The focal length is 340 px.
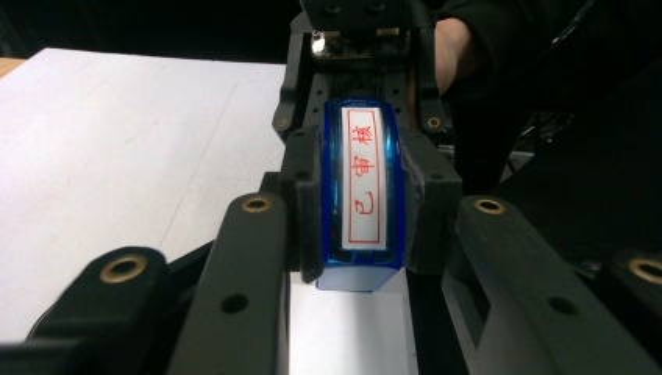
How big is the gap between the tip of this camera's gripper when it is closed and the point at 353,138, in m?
0.012

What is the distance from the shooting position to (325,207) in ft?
0.311

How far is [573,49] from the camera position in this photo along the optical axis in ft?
0.994

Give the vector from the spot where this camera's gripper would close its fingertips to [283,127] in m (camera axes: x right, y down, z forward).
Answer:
(-0.029, -0.026, 0.063)

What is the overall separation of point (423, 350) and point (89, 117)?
1.392ft

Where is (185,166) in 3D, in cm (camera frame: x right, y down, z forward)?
(-14.8, -2.2, 34.2)

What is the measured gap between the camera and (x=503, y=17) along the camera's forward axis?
0.870 feet

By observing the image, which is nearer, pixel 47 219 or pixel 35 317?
pixel 35 317

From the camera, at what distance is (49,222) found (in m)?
0.285

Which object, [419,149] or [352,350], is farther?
[352,350]

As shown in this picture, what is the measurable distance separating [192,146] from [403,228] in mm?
323

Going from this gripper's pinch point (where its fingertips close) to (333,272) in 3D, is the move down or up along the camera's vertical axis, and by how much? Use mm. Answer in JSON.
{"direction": "down", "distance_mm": 30}

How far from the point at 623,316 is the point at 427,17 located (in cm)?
15.0

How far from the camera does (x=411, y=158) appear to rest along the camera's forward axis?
0.096 metres

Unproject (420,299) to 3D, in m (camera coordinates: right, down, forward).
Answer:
(0.070, 0.086, 0.262)

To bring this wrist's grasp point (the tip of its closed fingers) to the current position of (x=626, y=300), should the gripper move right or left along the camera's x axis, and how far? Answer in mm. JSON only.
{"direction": "right", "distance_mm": 48}

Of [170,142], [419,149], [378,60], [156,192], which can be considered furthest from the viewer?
[170,142]

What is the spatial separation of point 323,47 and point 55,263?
0.261 meters

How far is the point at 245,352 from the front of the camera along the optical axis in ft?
0.153

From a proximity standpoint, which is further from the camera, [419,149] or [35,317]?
[35,317]

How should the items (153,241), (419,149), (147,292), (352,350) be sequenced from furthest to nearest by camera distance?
1. (153,241)
2. (352,350)
3. (419,149)
4. (147,292)

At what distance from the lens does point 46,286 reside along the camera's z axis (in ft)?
0.805

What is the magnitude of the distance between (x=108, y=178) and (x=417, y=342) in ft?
1.022

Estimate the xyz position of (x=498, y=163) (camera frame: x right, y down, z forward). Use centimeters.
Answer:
(21.6, -3.2, 43.5)

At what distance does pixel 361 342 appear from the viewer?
230mm

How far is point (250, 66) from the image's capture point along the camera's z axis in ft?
1.620
